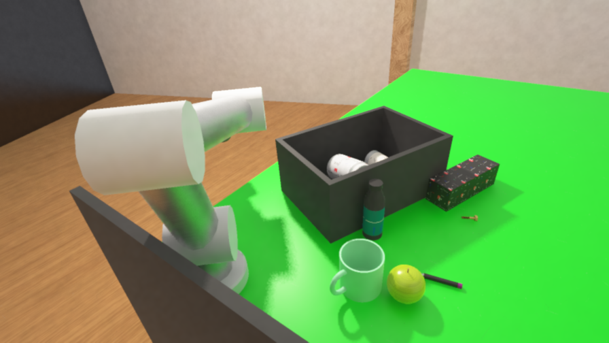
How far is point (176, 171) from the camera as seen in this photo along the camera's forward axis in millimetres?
389

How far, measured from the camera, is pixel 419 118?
1334mm

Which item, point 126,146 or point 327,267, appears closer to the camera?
point 126,146

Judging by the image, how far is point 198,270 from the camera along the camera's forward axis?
446mm

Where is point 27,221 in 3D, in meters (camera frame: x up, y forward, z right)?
(-0.302, 1.996, -1.674)

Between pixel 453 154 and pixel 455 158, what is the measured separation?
0.022 m

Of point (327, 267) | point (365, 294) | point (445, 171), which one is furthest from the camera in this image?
point (445, 171)

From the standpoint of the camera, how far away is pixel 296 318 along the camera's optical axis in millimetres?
626

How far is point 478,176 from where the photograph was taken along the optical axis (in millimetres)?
866

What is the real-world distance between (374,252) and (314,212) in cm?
19.3

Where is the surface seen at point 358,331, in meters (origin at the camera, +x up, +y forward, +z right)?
(-0.289, 0.596, 0.098)

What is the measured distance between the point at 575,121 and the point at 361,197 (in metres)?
1.030

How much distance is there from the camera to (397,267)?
0.636 meters

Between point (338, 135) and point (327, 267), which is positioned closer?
point (327, 267)

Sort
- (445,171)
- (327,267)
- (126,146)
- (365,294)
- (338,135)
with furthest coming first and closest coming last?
1. (338,135)
2. (445,171)
3. (327,267)
4. (365,294)
5. (126,146)

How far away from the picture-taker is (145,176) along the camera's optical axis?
1.274 feet

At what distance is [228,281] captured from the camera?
0.665 meters

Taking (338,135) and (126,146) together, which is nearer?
(126,146)

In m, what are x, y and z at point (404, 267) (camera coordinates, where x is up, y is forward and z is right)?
(-0.184, 0.631, 0.191)

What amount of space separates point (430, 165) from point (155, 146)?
2.243 ft

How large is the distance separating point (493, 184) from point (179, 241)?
33.07 inches

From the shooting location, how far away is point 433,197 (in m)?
0.872

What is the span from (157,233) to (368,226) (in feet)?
4.780
